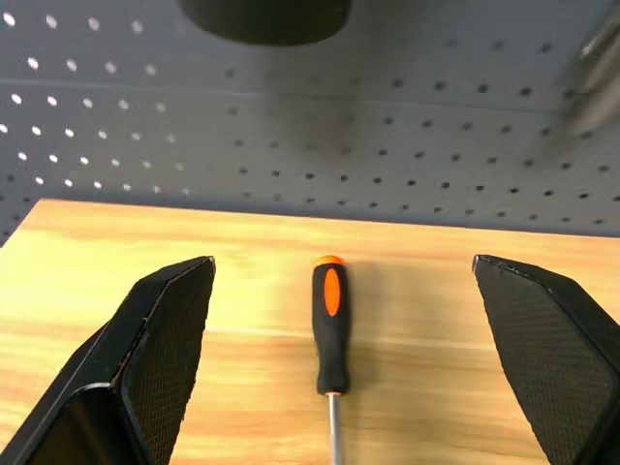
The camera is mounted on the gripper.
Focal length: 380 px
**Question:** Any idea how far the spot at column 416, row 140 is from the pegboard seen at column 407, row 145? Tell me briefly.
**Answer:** Around 6 millimeters, point to point.

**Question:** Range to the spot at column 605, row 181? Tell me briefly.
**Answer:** Depth: 258 millimeters.

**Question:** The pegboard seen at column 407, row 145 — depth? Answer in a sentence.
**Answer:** I'd estimate 253 millimeters.

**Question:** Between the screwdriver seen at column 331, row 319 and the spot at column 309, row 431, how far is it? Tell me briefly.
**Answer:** Roughly 61 millimeters in a straight line.

